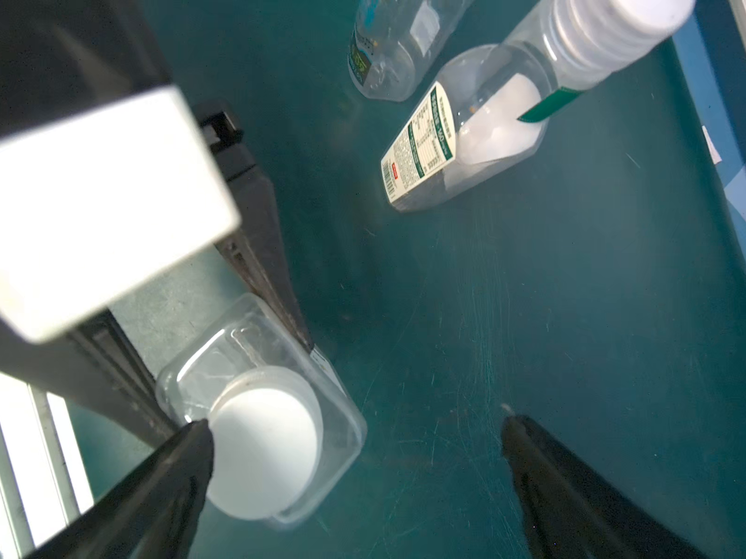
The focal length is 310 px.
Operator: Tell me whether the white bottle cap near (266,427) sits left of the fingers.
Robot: yes
